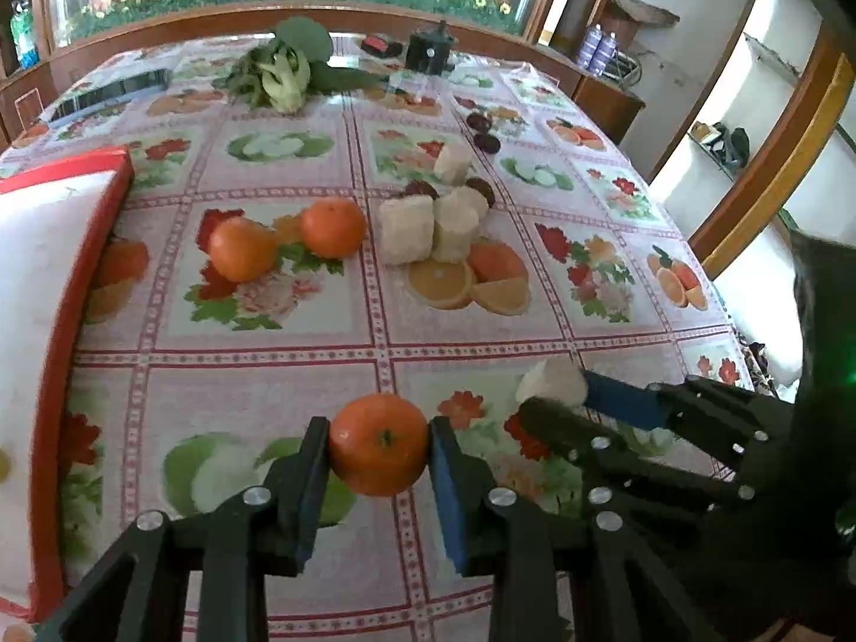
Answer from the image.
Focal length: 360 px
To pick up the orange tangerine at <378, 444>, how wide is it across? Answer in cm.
3.0 cm
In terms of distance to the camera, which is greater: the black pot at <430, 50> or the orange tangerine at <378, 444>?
the black pot
